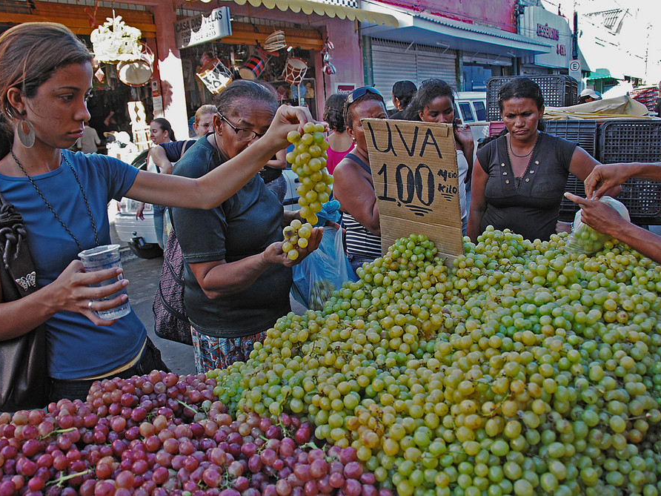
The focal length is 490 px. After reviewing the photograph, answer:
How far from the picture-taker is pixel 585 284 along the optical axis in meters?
1.72

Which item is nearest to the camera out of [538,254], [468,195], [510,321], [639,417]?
[639,417]

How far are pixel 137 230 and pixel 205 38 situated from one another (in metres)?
3.36

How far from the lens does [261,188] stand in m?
2.21

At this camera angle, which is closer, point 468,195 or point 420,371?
point 420,371

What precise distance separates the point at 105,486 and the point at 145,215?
21.8 ft

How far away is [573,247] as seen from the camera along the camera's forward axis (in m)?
2.00

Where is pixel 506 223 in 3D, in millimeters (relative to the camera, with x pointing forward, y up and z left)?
(3031, 149, -1076)

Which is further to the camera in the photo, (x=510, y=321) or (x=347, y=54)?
(x=347, y=54)

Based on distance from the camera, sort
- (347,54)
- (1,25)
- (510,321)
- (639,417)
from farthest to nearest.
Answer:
(347,54) > (1,25) > (510,321) > (639,417)

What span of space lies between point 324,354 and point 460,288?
630mm

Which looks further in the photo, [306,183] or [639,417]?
[306,183]

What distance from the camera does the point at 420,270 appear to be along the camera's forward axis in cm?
195

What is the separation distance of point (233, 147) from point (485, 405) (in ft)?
4.55

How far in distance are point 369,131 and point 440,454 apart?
138cm

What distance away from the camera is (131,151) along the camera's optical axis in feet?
28.1

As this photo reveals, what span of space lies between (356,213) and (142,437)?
160 centimetres

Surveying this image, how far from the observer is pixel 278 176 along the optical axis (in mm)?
3994

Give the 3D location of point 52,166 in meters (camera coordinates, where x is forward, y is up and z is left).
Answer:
(1.70, 0.28, 0.96)

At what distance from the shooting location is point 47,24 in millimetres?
1564

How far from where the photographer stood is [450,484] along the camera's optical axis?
45.9 inches

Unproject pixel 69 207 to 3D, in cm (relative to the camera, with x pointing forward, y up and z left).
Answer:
(169, 14, 90)

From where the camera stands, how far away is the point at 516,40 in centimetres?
1811
